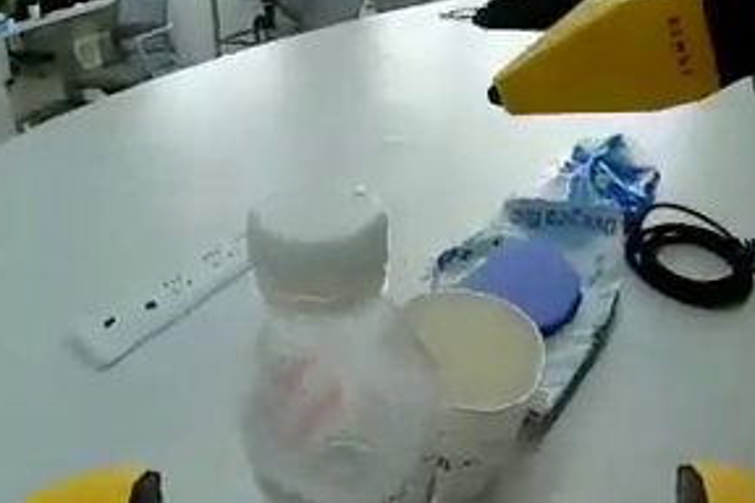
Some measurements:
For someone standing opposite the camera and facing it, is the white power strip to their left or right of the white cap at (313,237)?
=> right
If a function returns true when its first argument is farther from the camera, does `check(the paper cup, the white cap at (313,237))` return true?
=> yes
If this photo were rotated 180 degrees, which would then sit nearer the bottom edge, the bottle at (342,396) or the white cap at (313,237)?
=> the white cap
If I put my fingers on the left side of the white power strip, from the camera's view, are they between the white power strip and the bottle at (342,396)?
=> no
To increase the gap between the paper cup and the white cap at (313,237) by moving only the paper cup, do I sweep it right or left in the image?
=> right
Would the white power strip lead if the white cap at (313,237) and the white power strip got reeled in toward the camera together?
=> no
